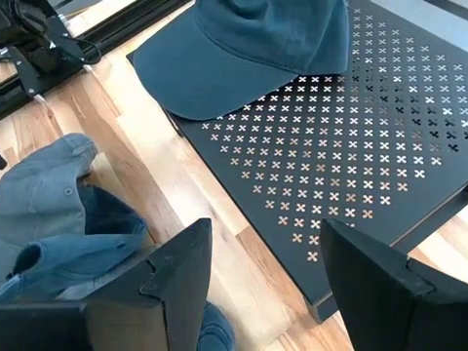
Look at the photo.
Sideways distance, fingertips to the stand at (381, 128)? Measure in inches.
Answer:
That's 3.8 inches right.
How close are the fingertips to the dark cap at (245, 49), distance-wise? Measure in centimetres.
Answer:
Around 19.5 centimetres, I'd say.
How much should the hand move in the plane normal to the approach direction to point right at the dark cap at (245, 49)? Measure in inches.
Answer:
The gripper should go 0.3 inches left and 2.5 inches up.
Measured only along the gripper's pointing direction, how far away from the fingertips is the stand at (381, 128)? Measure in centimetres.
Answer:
Looks like 14.6 centimetres.
